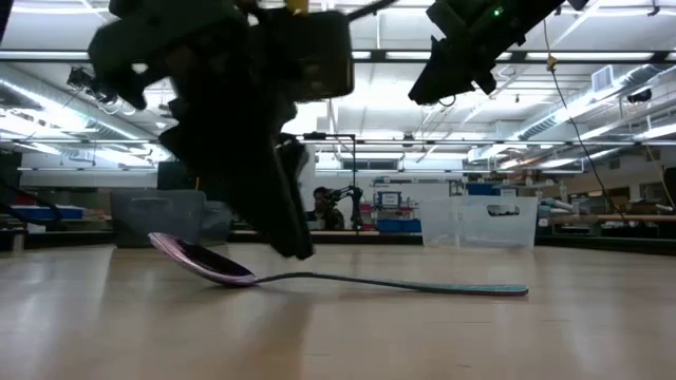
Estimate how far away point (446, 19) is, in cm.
36.1
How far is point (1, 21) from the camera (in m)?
0.365
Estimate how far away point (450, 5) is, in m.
0.360
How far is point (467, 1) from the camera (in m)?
0.418
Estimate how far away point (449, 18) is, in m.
0.359
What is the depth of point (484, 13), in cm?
40.5
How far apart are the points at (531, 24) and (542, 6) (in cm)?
2.0
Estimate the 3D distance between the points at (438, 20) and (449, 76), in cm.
7.3
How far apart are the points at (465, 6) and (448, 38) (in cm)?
9.6
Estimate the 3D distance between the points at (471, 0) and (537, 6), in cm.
7.4
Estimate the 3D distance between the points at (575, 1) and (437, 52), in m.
0.155
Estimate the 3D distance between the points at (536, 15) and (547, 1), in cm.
1.6
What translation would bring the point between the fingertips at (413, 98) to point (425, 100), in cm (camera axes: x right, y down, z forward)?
1.7, 0.2, 0.3
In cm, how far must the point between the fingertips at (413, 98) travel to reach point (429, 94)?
2.3
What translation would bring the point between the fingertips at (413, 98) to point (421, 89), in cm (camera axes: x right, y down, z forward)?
0.5, -0.5, -2.7
